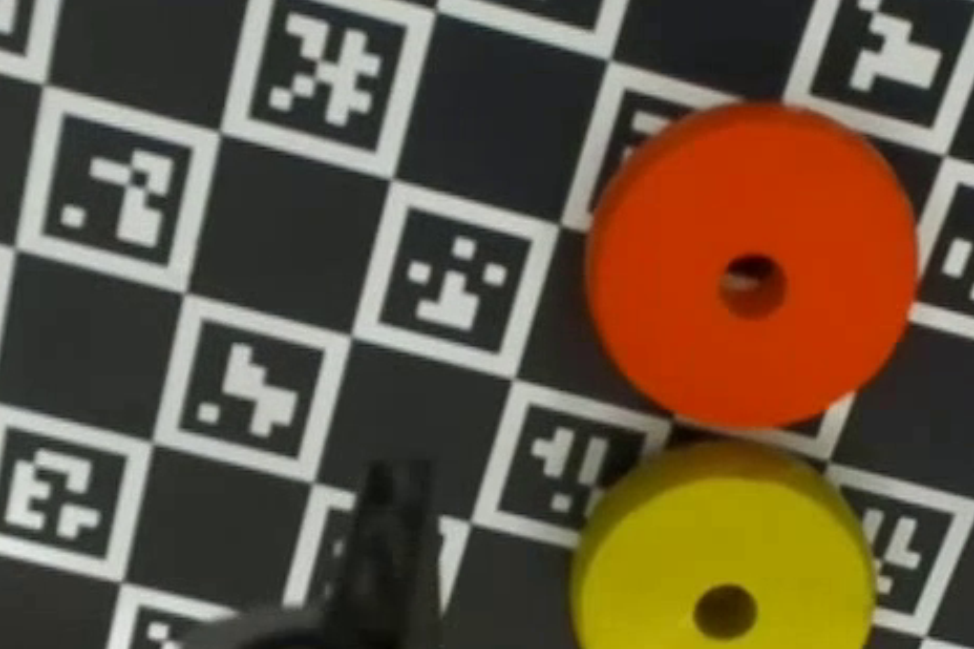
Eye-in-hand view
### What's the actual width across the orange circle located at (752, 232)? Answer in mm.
36 mm

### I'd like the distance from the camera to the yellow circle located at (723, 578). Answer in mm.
183 mm

